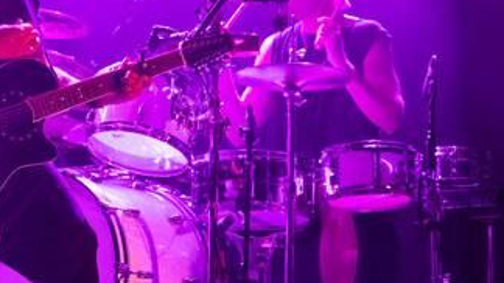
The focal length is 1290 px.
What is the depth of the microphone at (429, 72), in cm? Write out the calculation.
Edges: (435, 54), (426, 96)
Actual size across the view ≈ 21.0 cm
Apparent size = √((435 − 426)² + (96 − 54)²) = 43 px
Distance = focal length × actual size ÷ apparent size = 1290 × 21.0 ÷ 43 = 630.0 cm
